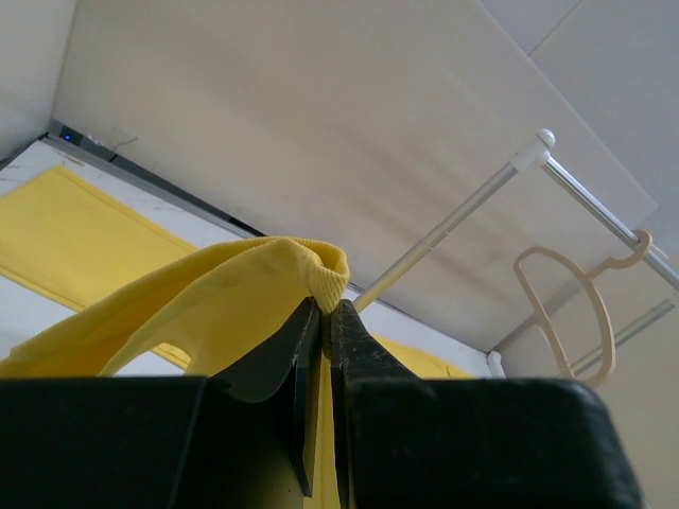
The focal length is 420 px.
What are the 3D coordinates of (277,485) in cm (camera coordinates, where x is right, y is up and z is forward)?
(-1.1, -3.8, 7.0)

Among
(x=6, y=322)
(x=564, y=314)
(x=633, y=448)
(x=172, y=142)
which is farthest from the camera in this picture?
(x=564, y=314)

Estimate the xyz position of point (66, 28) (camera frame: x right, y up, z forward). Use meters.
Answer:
(-0.402, 0.338, 0.598)

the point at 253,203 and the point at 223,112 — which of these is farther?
the point at 253,203

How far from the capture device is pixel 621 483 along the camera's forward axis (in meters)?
0.030

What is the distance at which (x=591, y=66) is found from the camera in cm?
73.1

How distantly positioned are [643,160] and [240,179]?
0.832 meters

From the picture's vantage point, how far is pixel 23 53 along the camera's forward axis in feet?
1.756

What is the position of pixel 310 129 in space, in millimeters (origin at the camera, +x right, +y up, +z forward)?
(-57, 234, 741)

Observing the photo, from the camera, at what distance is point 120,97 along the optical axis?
68.0 cm

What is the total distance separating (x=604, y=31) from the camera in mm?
698

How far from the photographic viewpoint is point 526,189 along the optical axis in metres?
0.853

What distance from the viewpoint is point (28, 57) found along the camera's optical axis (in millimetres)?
551

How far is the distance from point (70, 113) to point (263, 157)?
326mm

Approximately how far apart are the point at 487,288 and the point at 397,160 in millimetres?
437

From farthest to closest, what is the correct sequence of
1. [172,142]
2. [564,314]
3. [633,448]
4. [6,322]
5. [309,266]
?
[564,314]
[633,448]
[172,142]
[6,322]
[309,266]

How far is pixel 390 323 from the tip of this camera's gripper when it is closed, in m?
0.807

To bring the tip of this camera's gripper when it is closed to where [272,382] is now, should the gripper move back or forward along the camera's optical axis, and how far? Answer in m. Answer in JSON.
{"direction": "back", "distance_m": 0.074}

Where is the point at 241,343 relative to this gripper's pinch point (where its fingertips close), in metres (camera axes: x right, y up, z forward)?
(-0.036, -0.018, 0.022)

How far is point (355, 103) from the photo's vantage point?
0.717m

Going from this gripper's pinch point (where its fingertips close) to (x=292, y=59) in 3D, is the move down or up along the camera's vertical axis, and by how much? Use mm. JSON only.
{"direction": "up", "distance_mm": 339}

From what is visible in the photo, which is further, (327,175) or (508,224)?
(508,224)

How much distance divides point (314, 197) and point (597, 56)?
567 mm

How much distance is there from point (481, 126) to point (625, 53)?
272 millimetres

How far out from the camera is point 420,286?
1.007m

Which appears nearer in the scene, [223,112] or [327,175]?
[223,112]

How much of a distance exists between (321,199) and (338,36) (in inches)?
11.74
